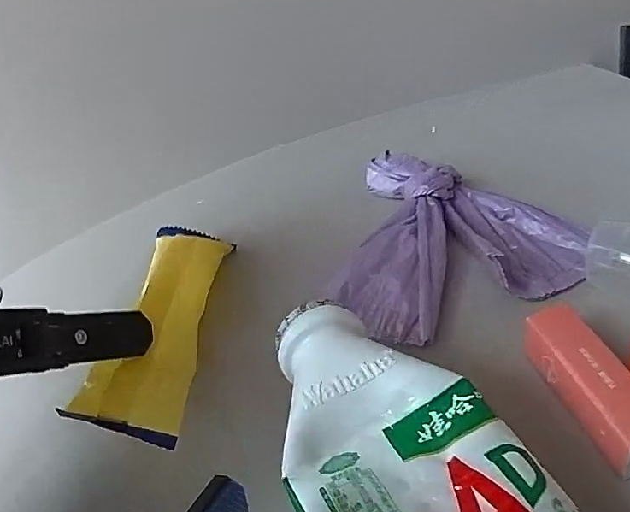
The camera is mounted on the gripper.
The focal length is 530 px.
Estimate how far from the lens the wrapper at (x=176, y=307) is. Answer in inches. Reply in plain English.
The distance between the lens and the wrapper at (x=176, y=307) is 9.3 in.
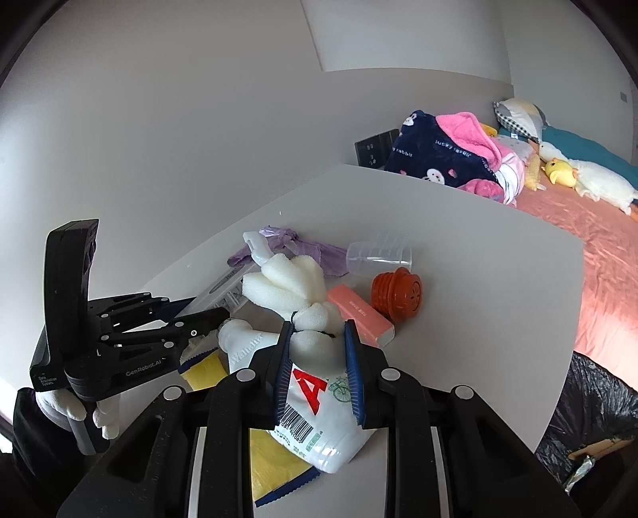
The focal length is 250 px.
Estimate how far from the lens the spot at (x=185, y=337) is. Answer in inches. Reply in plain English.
The distance between the lens and the spot at (x=185, y=337) is 6.1 in.
